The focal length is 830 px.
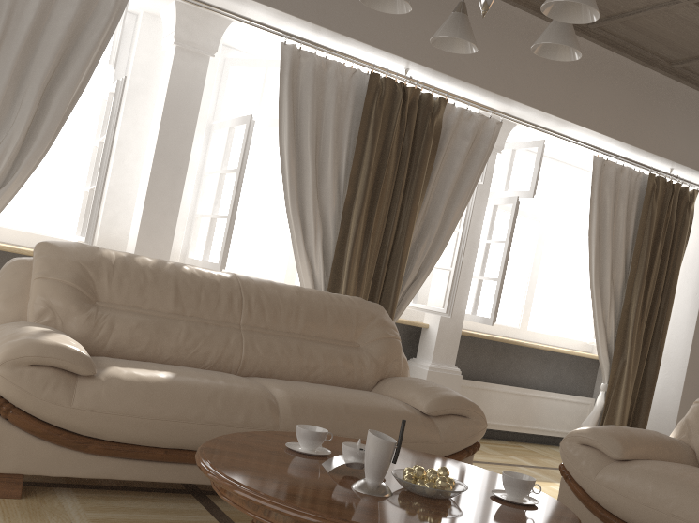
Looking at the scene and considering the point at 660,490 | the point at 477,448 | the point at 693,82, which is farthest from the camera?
the point at 693,82

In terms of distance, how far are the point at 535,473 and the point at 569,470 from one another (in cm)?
177

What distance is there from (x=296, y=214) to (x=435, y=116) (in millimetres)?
1064

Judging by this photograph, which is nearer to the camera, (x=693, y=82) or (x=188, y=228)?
(x=188, y=228)

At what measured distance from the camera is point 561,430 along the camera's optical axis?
261 inches

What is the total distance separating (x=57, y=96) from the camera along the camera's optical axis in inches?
165

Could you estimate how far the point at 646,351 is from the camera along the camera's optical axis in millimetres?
6097

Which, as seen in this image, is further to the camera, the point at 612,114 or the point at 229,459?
the point at 612,114

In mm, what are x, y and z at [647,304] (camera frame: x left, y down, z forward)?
(-2229, 317, 6089)

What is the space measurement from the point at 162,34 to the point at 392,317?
7.14 ft

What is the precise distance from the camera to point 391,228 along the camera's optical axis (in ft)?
16.4

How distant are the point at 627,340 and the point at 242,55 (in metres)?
3.34

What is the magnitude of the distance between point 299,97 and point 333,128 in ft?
0.85

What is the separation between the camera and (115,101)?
176 inches

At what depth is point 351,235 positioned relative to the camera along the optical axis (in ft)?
15.8

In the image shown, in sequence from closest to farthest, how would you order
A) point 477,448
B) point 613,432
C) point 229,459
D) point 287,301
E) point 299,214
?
point 229,459, point 613,432, point 477,448, point 287,301, point 299,214

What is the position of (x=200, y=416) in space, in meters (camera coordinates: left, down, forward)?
(0.56, 0.58, 3.14)

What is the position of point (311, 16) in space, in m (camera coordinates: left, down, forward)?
(0.20, -1.32, 4.57)

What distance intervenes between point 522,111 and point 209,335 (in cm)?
278

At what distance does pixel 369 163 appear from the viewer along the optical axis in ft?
15.9

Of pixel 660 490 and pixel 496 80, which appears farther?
pixel 496 80

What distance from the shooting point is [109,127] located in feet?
14.6

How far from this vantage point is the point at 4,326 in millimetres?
3203
